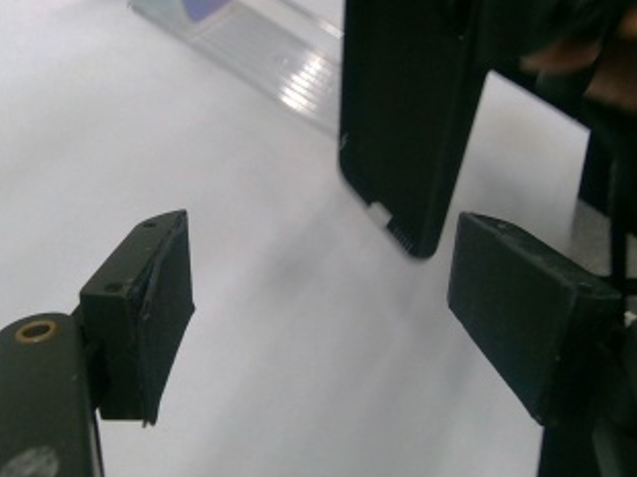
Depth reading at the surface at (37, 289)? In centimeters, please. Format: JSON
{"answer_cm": 20.1}
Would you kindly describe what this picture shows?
Two dark gripper fingers reach over a flat surface, with a flat black object with rounded corners between and beyond them and part of a clear plastic container at the top.
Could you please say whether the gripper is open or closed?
It is open.
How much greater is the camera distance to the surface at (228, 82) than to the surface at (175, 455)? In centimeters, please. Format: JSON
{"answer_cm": 14.7}
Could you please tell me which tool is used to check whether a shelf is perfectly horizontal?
A spirit level.
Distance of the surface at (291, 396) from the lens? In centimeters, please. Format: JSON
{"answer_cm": 22.0}
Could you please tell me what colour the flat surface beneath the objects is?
The surface is white or very light grey.
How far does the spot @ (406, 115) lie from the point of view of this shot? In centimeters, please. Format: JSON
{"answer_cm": 18.3}
